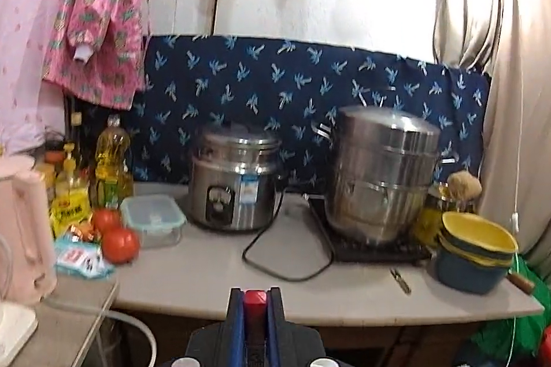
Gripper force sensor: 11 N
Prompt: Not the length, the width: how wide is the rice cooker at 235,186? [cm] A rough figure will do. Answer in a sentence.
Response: The real-world width of the rice cooker at 235,186 is close to 22 cm.

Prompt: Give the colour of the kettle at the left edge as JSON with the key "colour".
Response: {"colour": "pink"}

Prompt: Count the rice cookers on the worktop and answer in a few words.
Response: One rice cooker

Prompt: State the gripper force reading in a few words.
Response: 11 N

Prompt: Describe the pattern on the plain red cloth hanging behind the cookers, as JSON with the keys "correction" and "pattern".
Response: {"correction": "the cloth is dark blue and patterned, not plain red", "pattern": "light blue and white plant-like motifs"}

